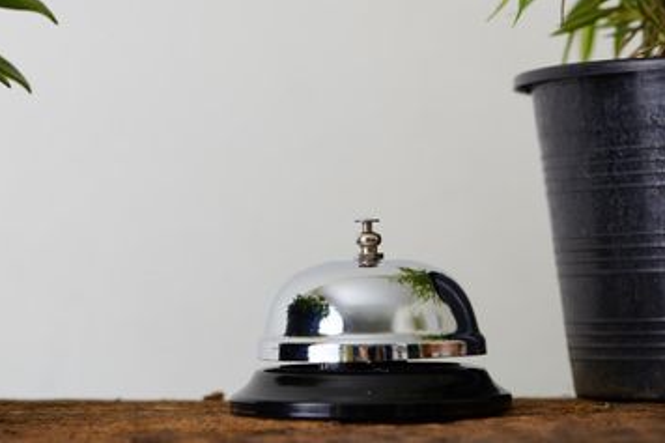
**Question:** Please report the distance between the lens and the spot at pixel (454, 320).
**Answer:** Roughly 0.548m from the viewpoint.

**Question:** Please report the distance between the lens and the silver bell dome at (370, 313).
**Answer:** Roughly 0.540m from the viewpoint.

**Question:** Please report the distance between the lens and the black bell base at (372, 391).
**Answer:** Roughly 0.528m from the viewpoint.

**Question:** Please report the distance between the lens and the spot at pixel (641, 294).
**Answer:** Roughly 0.573m from the viewpoint.

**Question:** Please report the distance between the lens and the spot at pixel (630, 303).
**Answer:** Roughly 0.576m from the viewpoint.

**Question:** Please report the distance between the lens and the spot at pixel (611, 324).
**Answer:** Roughly 0.581m from the viewpoint.

